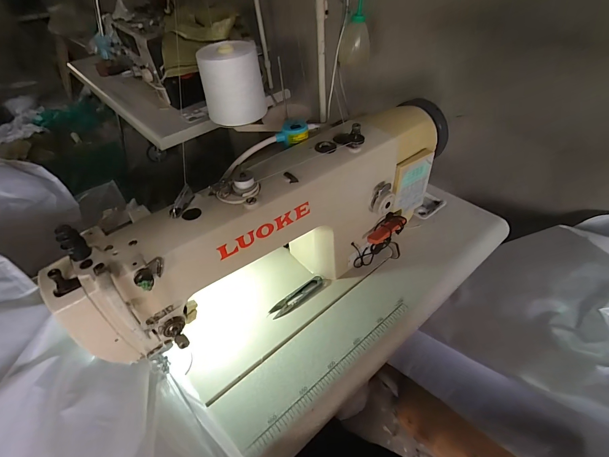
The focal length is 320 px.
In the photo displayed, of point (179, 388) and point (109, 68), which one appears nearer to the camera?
point (179, 388)

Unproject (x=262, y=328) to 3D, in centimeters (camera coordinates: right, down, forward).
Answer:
(-6.6, 15.5, 49.0)

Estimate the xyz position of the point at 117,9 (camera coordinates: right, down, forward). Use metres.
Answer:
(-1.192, -1.395, 2.017)

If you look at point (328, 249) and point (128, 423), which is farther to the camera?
point (328, 249)

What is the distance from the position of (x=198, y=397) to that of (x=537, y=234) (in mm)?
783

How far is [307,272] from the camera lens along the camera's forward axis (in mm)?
564

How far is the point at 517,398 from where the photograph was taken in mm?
544

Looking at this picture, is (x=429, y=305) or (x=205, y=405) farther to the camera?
(x=429, y=305)

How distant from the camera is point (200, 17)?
1.191m

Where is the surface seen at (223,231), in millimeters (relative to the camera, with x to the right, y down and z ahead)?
(-88, 3, 343)

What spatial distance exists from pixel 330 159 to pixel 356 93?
0.835 m

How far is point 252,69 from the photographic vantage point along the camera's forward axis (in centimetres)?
75.7

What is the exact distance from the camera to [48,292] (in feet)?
0.917

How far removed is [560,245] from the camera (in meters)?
0.678

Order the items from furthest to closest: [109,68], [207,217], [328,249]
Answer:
[109,68] → [328,249] → [207,217]

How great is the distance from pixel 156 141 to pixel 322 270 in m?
0.778

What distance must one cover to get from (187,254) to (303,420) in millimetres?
255

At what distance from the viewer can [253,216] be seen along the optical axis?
1.177 ft

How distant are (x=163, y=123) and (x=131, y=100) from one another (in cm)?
35.0

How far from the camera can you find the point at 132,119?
3.880 ft

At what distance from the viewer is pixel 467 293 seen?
67.6cm

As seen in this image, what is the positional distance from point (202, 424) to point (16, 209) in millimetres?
1088

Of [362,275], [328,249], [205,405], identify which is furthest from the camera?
[362,275]
